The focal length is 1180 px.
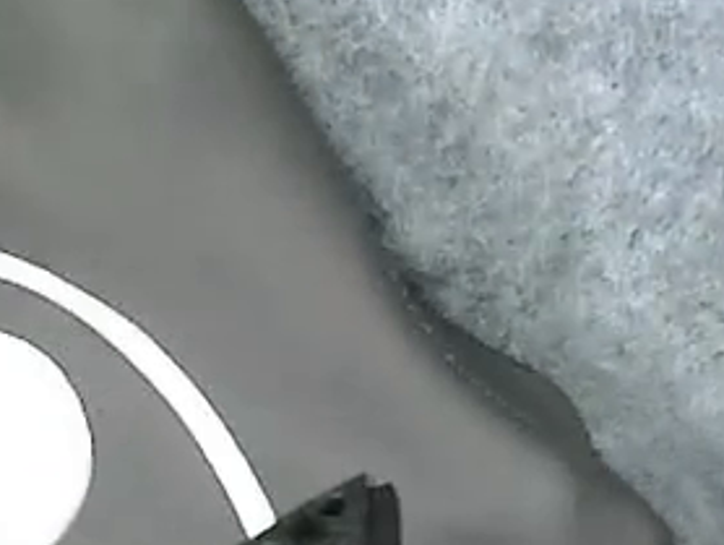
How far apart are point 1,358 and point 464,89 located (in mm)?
85

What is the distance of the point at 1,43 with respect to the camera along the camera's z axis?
18.2 cm

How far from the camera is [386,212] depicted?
18.2 centimetres

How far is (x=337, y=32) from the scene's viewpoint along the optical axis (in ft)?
0.578

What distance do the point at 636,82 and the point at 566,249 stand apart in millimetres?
27

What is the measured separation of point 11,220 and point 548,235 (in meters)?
0.083

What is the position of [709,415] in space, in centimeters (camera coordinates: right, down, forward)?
(5.6, 2.3, 18.6)

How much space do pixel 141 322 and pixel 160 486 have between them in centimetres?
2.9

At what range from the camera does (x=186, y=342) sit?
0.190m

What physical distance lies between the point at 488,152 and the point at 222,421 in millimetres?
61

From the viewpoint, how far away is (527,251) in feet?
0.596

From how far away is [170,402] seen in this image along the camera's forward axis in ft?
0.635

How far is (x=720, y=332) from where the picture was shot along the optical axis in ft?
0.597

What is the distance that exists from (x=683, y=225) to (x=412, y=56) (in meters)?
0.048

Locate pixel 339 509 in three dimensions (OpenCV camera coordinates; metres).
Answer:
(-0.002, 0.025, 0.125)

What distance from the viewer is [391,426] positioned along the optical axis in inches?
7.16

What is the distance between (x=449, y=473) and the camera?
7.00 inches

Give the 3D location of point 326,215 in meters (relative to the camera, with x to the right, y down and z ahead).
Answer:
(-0.005, -0.009, 0.181)
